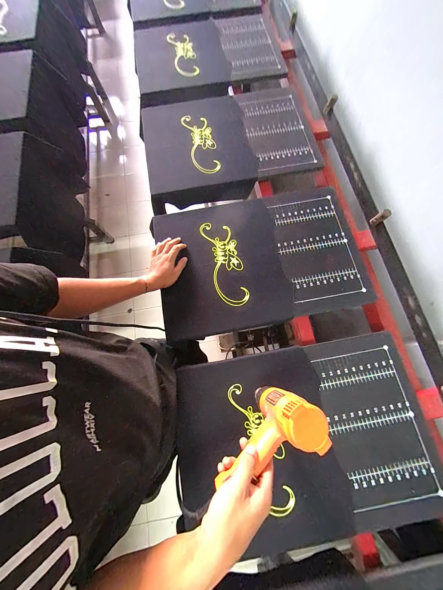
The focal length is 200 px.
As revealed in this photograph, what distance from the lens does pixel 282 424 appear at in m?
0.30

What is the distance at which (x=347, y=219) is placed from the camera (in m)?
0.64

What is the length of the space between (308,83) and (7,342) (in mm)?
1174

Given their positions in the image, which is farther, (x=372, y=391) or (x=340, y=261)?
(x=340, y=261)

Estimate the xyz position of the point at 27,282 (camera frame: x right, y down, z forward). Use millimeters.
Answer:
(-284, -18, 292)

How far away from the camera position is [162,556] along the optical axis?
0.25m

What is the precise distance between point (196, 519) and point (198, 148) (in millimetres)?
950

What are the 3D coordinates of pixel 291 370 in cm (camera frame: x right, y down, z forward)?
(18.3, 19.7, 51.9)

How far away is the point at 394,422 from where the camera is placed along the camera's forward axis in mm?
487

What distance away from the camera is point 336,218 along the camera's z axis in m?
0.63

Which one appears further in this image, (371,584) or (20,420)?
(371,584)

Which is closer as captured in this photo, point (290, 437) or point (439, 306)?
point (290, 437)

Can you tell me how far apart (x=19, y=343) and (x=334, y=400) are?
0.61 m

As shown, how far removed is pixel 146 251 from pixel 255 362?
141.7 centimetres

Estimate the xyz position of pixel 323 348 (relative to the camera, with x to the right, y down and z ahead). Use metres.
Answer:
(0.271, 0.143, 0.534)

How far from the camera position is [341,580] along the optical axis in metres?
0.43

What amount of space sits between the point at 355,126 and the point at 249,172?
504 mm

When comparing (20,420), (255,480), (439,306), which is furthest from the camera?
(439,306)

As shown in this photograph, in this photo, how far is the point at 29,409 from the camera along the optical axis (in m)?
0.19

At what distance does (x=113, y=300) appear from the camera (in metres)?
0.47

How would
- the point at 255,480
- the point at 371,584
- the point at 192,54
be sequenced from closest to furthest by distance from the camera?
the point at 255,480
the point at 371,584
the point at 192,54

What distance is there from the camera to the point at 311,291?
576 mm

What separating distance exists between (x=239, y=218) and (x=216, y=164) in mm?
232
